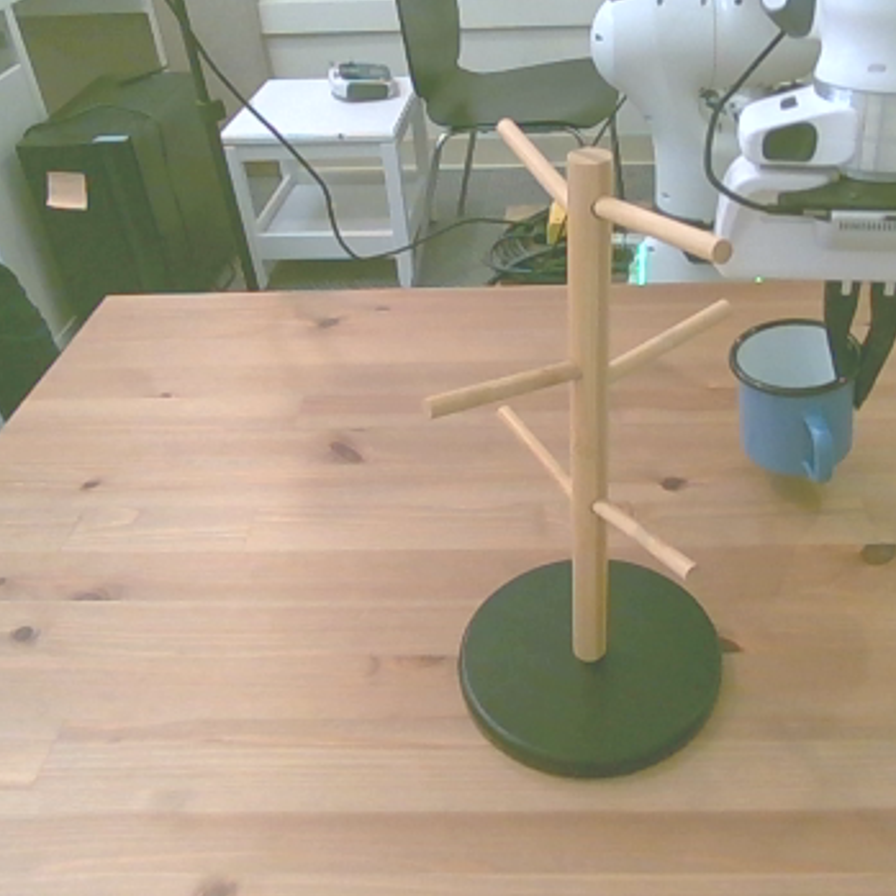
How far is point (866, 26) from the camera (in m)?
0.552
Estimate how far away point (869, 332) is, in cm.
66.7
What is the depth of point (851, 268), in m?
0.639
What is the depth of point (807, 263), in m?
0.642
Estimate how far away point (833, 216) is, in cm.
62.8
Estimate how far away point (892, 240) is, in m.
0.627
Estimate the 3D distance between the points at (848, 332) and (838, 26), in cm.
20.1
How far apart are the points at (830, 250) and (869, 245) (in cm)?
2.3
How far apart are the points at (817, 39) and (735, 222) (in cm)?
11.8
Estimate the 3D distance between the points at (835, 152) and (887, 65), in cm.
5.5
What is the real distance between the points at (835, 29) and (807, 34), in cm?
4.4
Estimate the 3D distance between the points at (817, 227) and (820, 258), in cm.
2.1
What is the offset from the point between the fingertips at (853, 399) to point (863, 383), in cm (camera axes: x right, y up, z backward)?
0.1, 1.1, 1.9
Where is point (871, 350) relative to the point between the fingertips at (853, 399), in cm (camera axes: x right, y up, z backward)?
0.3, 3.4, 3.2
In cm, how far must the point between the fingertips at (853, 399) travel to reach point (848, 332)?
6.0
